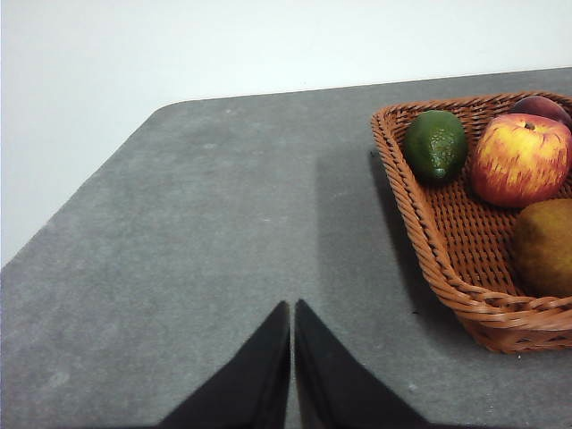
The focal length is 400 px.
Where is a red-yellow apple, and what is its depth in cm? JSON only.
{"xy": [520, 160], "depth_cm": 29.6}
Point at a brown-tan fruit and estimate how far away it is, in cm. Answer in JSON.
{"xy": [545, 246], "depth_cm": 23.8}
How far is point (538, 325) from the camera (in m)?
0.183
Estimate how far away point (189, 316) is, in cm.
28.2
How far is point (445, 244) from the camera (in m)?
0.304
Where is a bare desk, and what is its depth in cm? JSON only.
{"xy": [180, 232], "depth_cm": 36.9}
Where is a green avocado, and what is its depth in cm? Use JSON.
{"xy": [437, 144], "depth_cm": 34.8}
